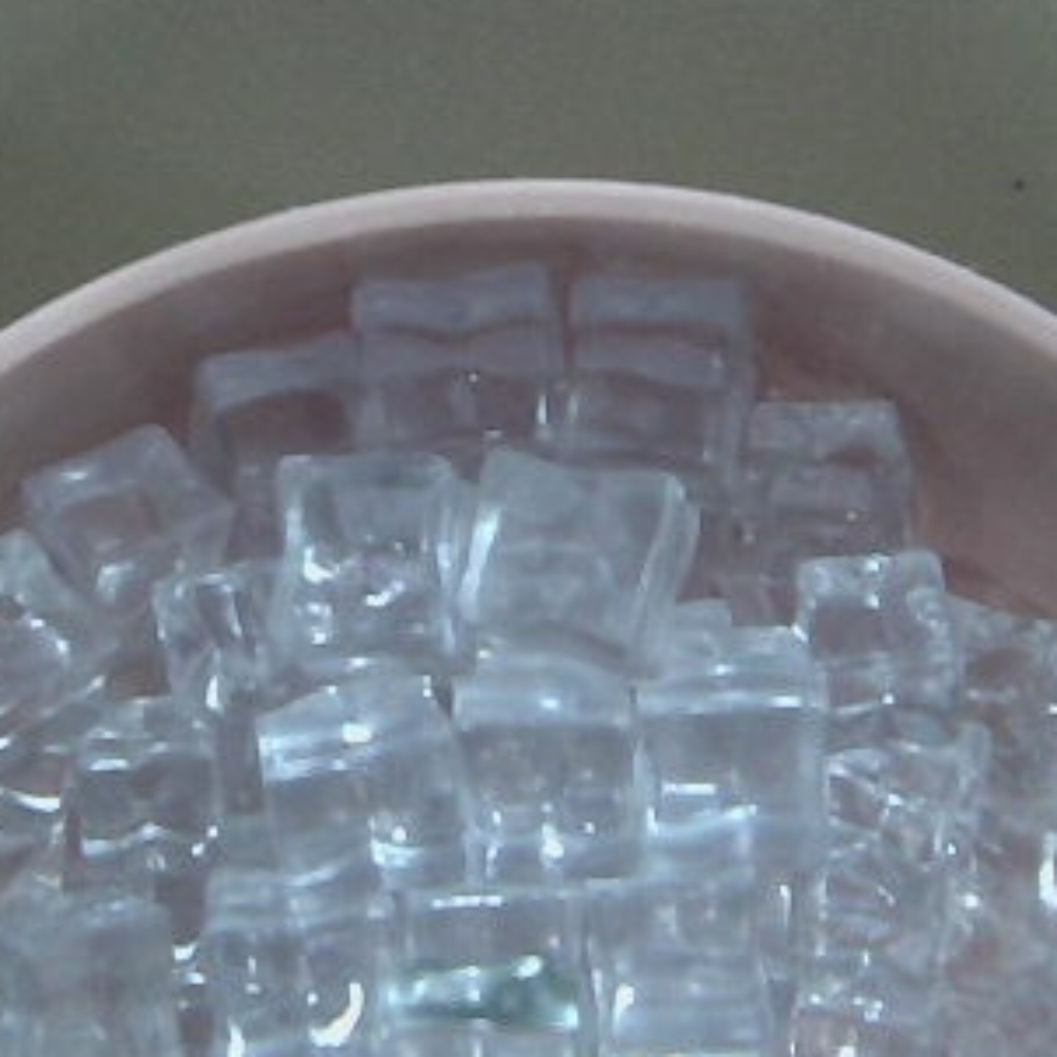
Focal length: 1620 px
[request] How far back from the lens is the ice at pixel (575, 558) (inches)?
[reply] In this image, the depth of the ice at pixel (575, 558) is roughly 7.8 in.
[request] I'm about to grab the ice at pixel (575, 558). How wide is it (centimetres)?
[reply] The width of the ice at pixel (575, 558) is 2.6 cm.
